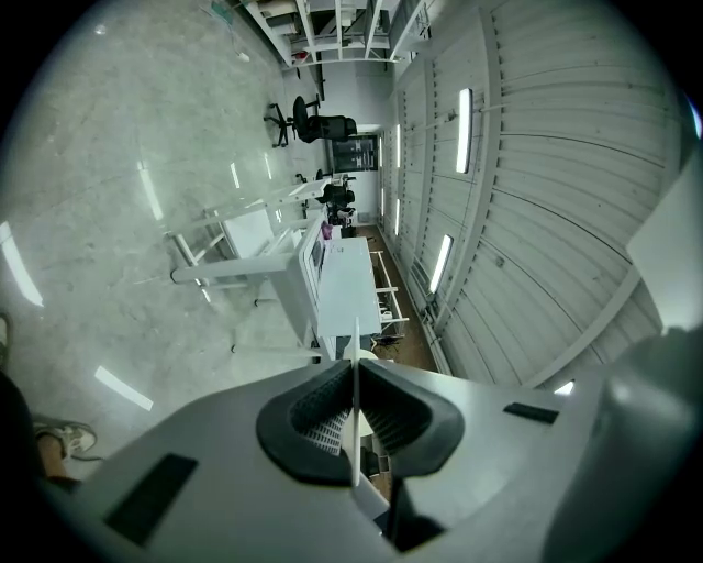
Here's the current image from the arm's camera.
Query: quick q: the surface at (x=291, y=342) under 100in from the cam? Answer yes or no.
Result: yes
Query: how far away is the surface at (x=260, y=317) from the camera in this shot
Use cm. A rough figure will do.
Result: approximately 149cm
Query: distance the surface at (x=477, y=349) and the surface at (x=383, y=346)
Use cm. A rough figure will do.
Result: approximately 184cm
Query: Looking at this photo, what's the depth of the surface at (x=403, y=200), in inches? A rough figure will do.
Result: approximately 190in
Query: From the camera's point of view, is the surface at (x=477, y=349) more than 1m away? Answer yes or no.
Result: yes
